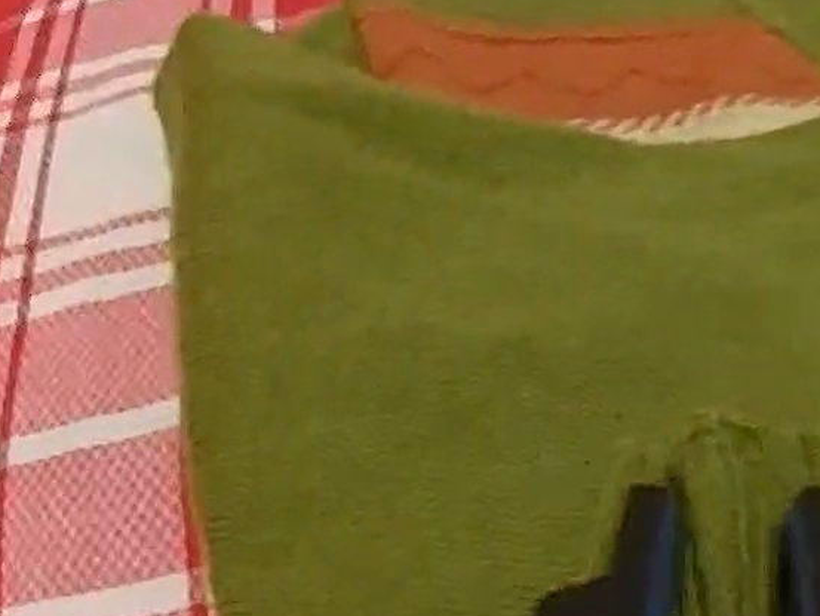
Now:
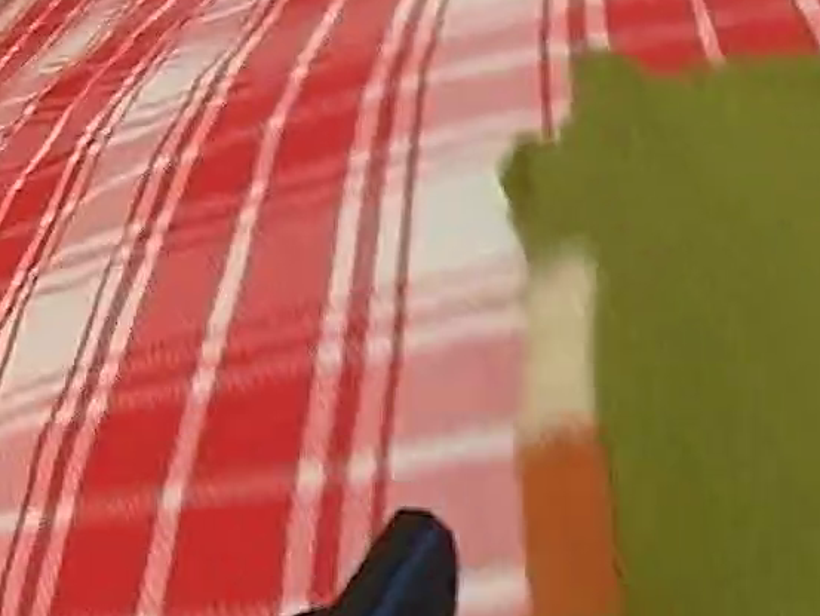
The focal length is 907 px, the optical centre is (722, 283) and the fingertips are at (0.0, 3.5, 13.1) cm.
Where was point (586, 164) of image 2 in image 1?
[227, 97]
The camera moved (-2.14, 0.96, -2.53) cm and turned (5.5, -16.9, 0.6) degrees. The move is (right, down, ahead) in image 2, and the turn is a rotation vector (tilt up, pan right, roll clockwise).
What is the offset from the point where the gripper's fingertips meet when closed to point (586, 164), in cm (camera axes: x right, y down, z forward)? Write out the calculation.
Match in image 1: (227, 97)
Lens distortion: too large to triangulate
Estimated depth ≈ 20.0 cm
Right of the camera = (x - centre x) · depth / focal length = (586 - 722) · 20.0 / 907 = -3.0 cm
Down from the camera = (y - centre y) · depth / focal length = (164 - 283) · 20.0 / 907 = -2.6 cm
Offset = (right, down, depth) - fingertips = (-3.0, -2.6, 20.0) - (0.0, 3.5, 13.1) = (-3.0, -6.1, 6.9) cm
Between the fingers? no
